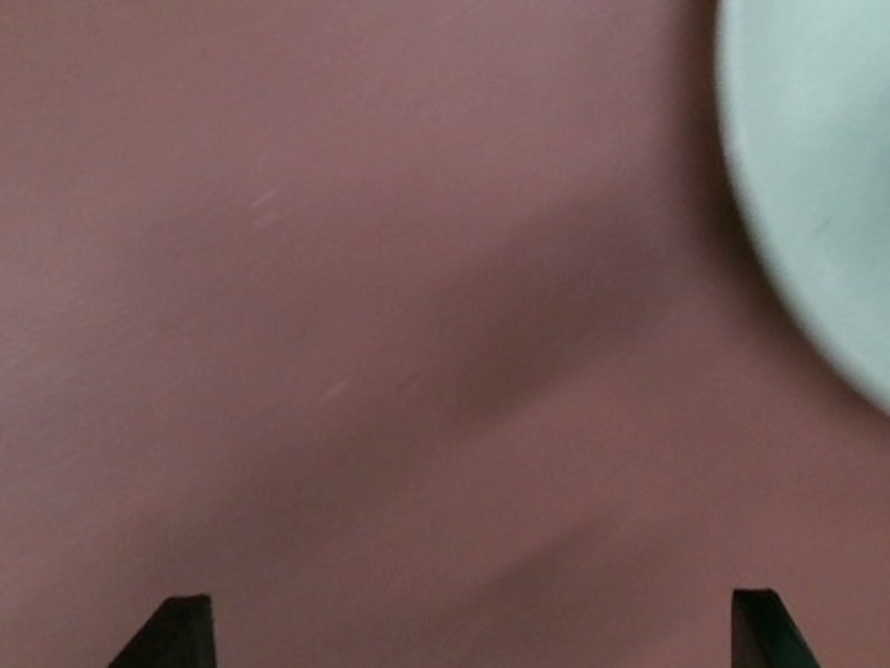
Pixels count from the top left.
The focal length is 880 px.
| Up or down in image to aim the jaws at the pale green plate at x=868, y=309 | up |
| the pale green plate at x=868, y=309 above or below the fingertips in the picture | above |
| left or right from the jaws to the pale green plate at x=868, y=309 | right |
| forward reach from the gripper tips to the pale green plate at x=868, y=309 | 5.0cm |
